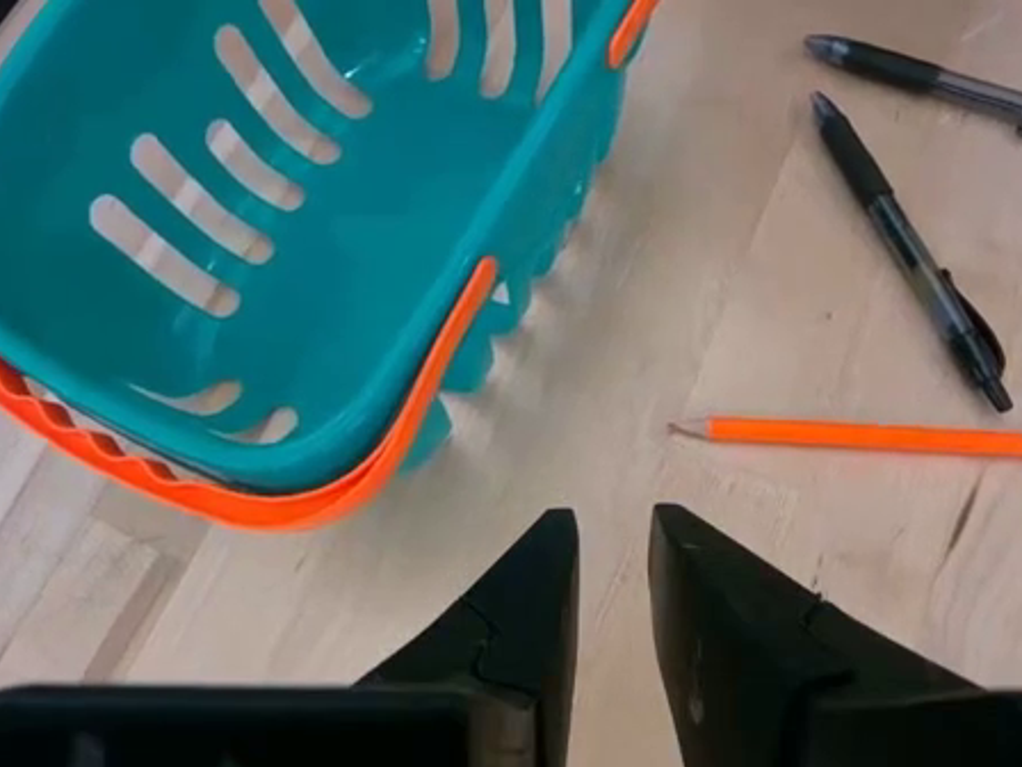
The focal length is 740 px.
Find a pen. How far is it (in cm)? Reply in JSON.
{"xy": [975, 350], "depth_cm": 25.1}
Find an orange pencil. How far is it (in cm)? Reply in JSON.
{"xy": [722, 430], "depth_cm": 25.7}
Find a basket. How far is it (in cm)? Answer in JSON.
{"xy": [206, 259], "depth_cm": 29.3}
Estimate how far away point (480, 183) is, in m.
0.302
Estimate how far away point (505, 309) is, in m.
0.257
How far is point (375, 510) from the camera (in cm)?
26.5
